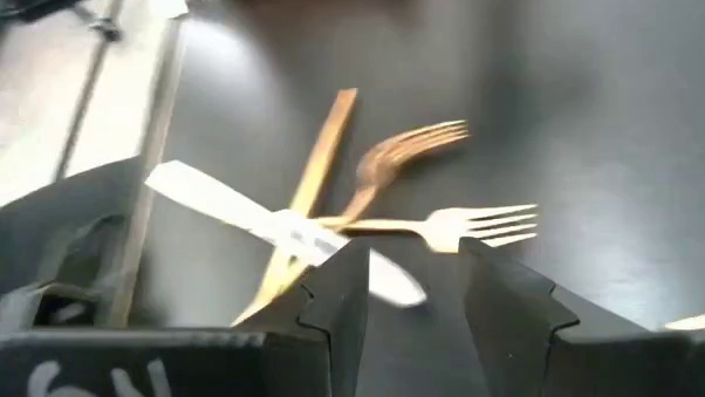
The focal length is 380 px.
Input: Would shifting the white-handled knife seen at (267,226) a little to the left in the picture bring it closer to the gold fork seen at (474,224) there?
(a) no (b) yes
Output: a
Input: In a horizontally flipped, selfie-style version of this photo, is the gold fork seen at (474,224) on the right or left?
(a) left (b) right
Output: a
